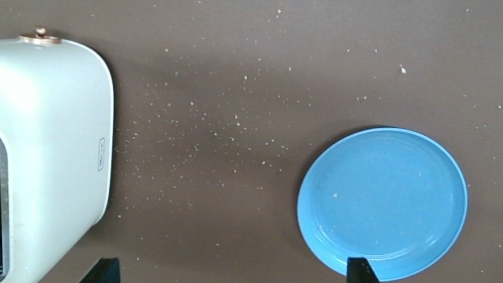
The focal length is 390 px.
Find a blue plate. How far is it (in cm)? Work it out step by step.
Location: (382, 200)
Edges: (298, 204), (466, 204)
Apparent size = 466 - 298 = 168 px
Actual size: about 19.8 cm
Depth = focal length * actual size / apparent size = 390 * 19.8 / 168 = 46.0 cm
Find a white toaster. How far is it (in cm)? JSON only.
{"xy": [25, 100], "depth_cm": 29.4}
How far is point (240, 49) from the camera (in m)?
0.434
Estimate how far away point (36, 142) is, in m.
0.304
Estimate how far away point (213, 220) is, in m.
0.488
